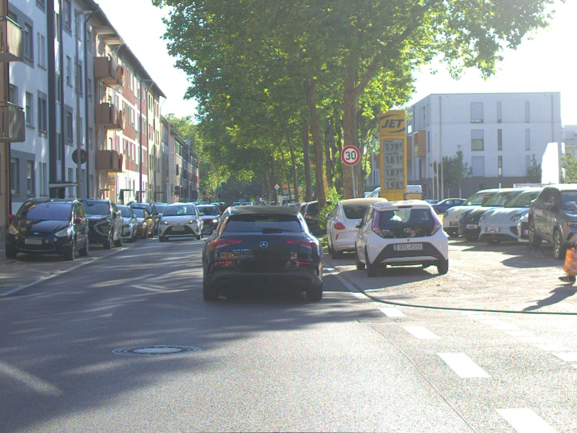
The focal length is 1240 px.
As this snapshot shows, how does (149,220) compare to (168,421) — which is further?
(149,220)

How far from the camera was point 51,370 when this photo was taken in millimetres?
10689

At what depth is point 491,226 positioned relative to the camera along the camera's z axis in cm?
3485

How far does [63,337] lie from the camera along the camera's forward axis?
43.9 feet

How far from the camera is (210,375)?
403 inches

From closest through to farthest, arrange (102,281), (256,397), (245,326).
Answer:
(256,397) < (245,326) < (102,281)

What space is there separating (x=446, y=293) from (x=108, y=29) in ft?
183

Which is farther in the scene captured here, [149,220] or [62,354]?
[149,220]

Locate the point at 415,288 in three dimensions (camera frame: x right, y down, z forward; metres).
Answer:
(2.19, 1.22, 21.24)

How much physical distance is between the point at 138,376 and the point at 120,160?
6302 cm

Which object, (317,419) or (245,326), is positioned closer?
(317,419)

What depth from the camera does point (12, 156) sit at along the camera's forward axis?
45.6 metres

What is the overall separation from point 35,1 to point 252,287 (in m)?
35.4

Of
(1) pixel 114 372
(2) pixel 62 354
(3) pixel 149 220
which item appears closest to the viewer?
(1) pixel 114 372

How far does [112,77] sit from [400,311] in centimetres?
5936

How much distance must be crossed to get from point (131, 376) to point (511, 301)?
9.04 meters

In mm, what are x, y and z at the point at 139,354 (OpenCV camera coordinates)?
(-1406, 1292, 11609)

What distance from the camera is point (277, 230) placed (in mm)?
17503

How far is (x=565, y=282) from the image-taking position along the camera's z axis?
20898mm

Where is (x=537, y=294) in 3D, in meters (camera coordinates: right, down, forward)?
(3.83, 1.18, 19.01)

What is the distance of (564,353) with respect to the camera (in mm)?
11577

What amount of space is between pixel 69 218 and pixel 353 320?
1930cm

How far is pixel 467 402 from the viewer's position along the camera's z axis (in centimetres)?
909
